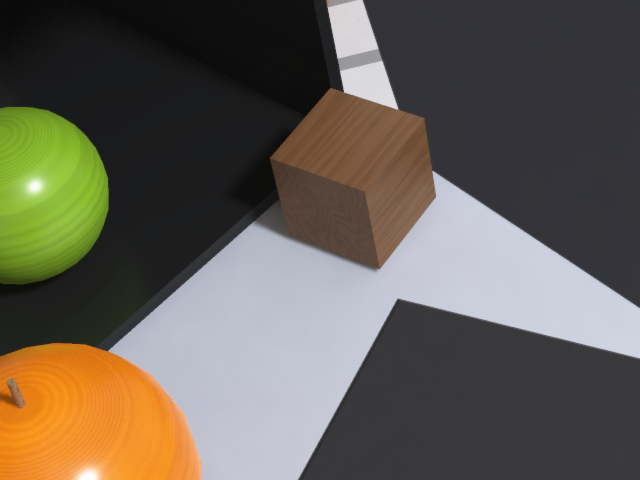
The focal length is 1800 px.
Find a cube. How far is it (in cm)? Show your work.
Position in the image: (354, 177)
Edges: (326, 248), (380, 104)
Size in pixels = √((380 − 326)² + (248 − 104)²) = 154 px
True size ≈ 5.3 cm
Depth = focal length × true size / size in pixels = 1800 × 5.3 / 154 = 61.9 cm
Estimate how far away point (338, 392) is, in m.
0.580
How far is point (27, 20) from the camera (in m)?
0.727
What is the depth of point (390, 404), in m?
0.251
